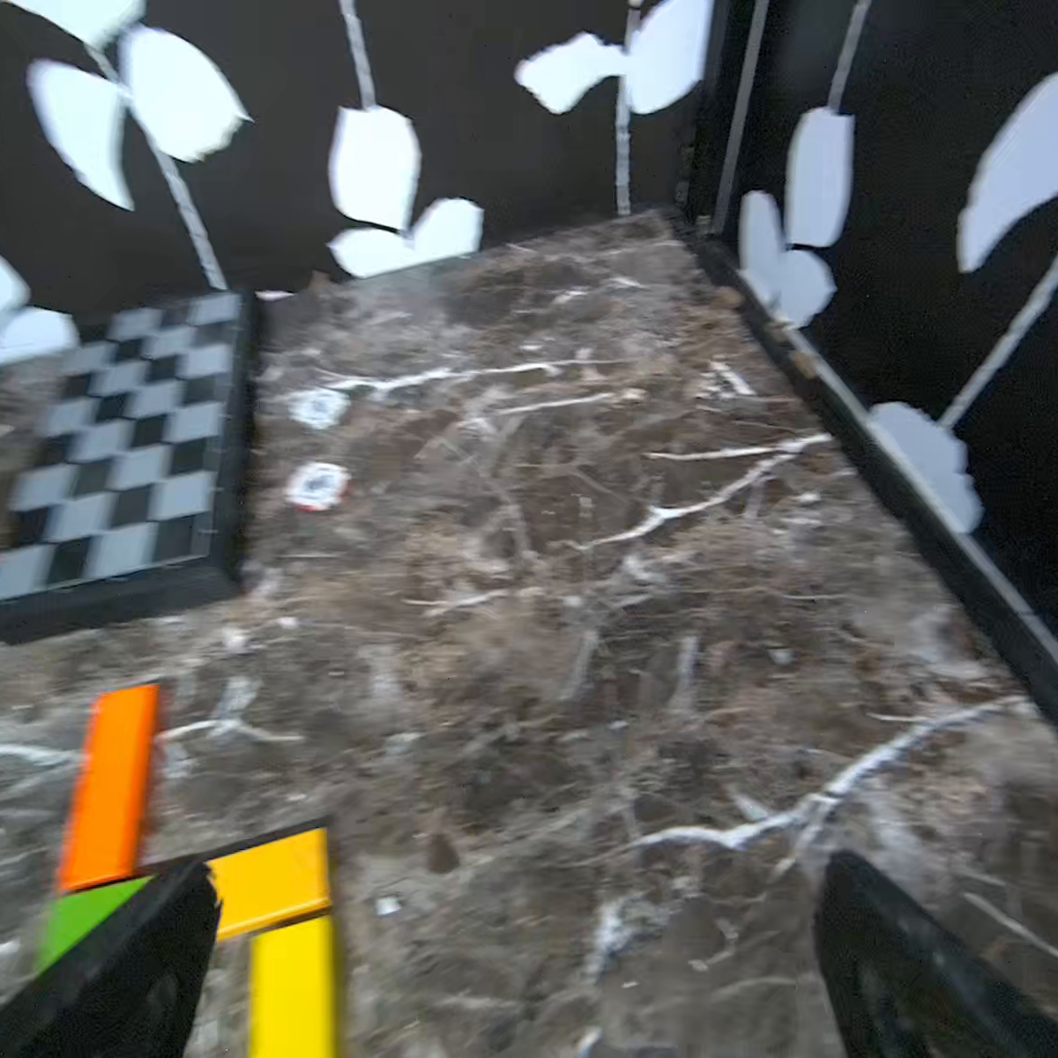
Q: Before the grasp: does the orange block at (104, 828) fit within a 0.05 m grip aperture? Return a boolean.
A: True
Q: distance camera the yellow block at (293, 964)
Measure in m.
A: Roughly 0.247 m from the viewpoint.
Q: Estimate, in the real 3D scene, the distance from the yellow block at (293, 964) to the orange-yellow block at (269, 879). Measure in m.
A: About 0.032 m apart.
